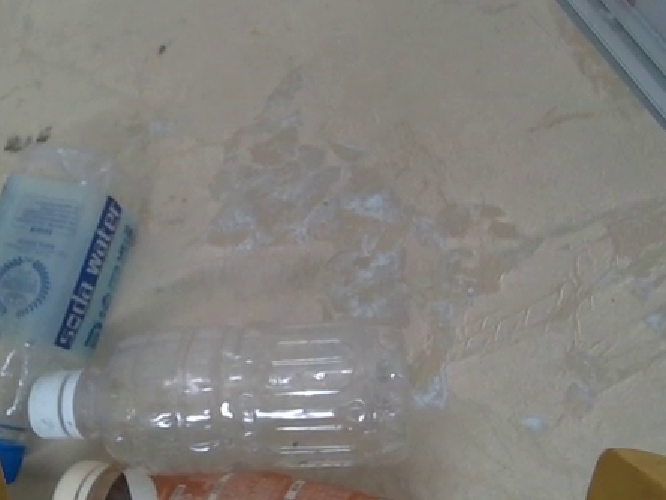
Query: A curtain drawn across the picture starting from the left side would cover which first, the white-capped bottle seen at (283, 397) or the white cap seen at (53, 389)?
Result: the white cap
Query: From the camera's view, is it untrue that the white cap seen at (53, 389) is not to the right of the white-capped bottle seen at (283, 397)?
Result: no
